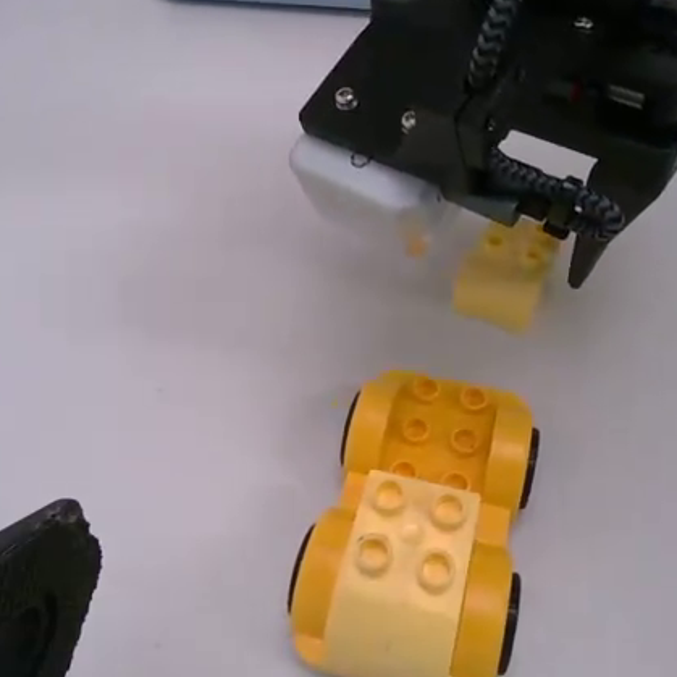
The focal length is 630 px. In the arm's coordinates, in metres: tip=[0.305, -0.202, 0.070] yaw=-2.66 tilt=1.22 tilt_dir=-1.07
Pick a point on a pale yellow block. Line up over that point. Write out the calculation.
Pale yellow block: pixel (396, 611)
Spot straight below the gripper: (416, 670)
Gap right in the picture: about -0.004 m
Gap up in the picture: about 0.011 m
Picture right, in the arm's axes = (cos(yaw), sin(yaw)) = (cos(-2.66), sin(-2.66)) = (-0.886, -0.463)
Picture up, in the arm's axes = (-sin(yaw), cos(yaw)) = (0.463, -0.886)
Move = gap right * picture right + gap up * picture up = -0.004 * (-0.886, -0.463) + 0.011 * (0.463, -0.886) = (0.009, -0.008) m
Goal = tip + move = (0.305, -0.202) + (0.009, -0.008) = (0.314, -0.210) m
Length of the move = sqrt(0.009^2 + (-0.008)^2) = 0.012 m
Already lined up (within 0.02 m)? 0.012 < 0.02, so yes
